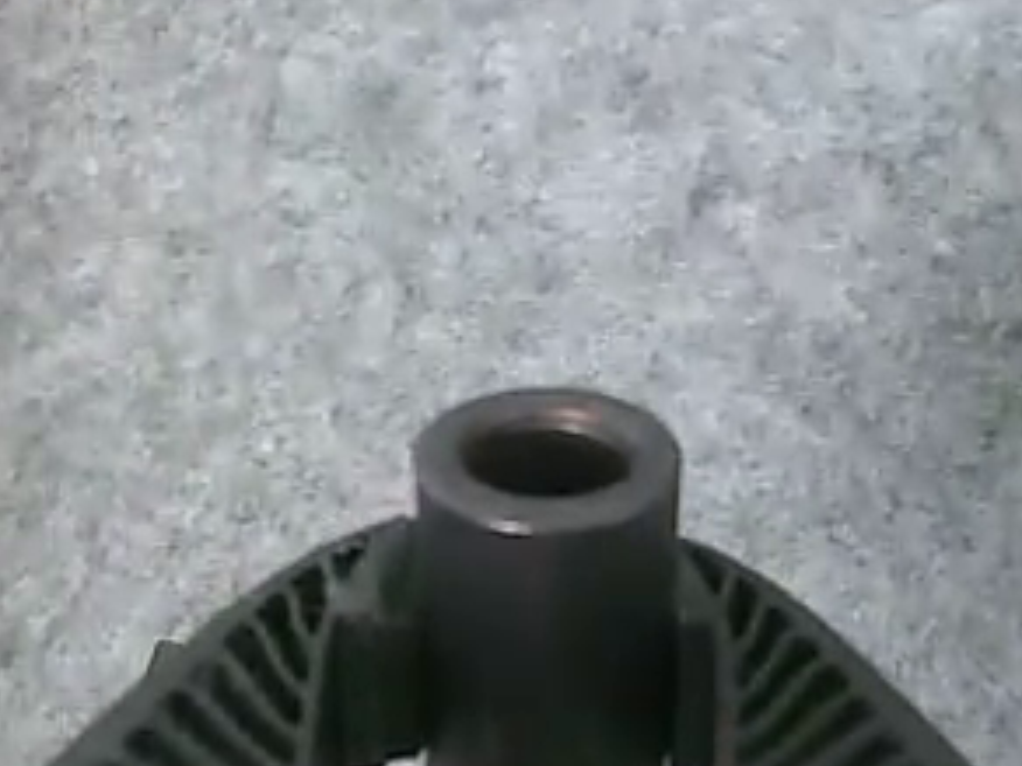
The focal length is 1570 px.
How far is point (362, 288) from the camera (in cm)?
26.7
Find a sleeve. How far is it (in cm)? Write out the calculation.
Pixel: (540, 648)
Opposite edges: (421, 650), (677, 650)
Span in pixels = 677 − 421 = 256 px
True span ≈ 1.9 cm
Depth = focal length × true span ÷ span in pixels = 1570 × 1.9 ÷ 256 = 11.7 cm
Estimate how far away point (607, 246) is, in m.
0.257
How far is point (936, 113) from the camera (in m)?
0.249
